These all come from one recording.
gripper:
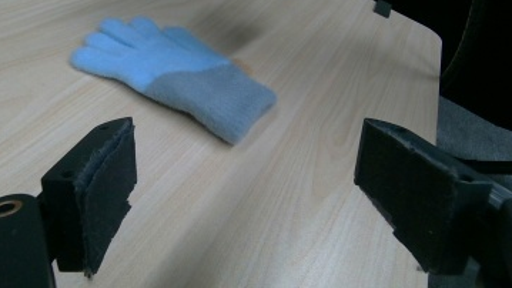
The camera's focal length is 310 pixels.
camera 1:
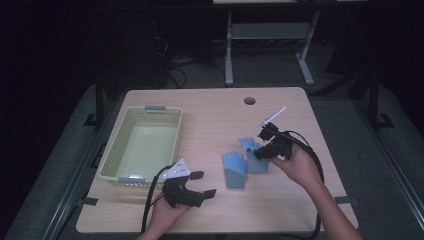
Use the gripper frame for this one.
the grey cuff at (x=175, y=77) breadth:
6 cm
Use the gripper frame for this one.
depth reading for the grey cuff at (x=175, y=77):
19 cm
